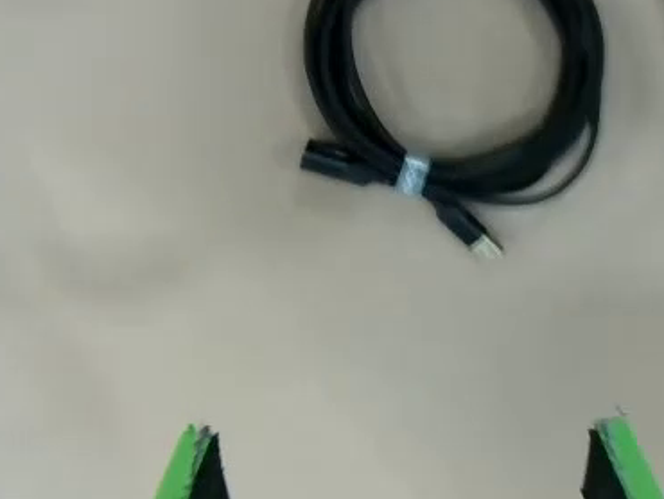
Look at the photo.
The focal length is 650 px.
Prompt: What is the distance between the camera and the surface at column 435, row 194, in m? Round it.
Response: Depth: 0.29 metres.

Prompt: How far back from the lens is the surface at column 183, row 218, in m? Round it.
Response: Looks like 0.31 metres.

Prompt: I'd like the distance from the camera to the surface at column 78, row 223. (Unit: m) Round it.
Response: Somewhere near 0.31 metres.

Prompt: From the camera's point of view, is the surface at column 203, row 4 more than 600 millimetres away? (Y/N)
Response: N

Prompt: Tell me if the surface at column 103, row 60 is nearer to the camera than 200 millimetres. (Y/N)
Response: N

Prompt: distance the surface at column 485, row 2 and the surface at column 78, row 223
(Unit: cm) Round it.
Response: Roughly 22 centimetres.

